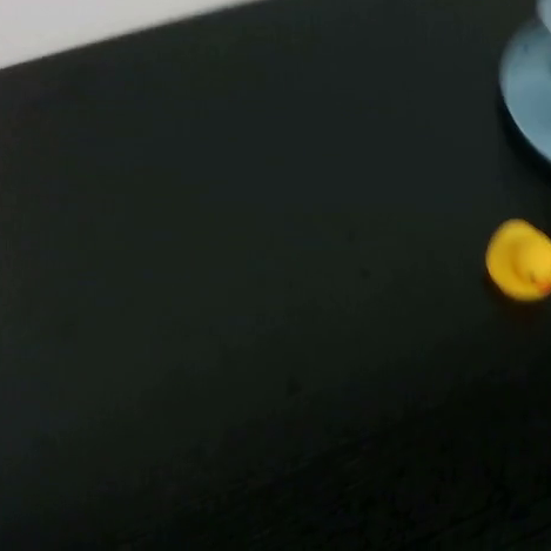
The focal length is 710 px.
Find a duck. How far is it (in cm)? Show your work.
Position in the image: (523, 259)
Edges: (497, 287), (548, 236)
Apparent span = √((548 - 497)² + (287 - 236)²) = 72 px
Physical span ≈ 4.9 cm
Distance = focal length · physical span / apparent span = 710 · 4.9 / 72 = 48.3 cm
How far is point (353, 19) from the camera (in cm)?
62.3
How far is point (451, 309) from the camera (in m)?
0.48
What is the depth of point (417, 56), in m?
0.60
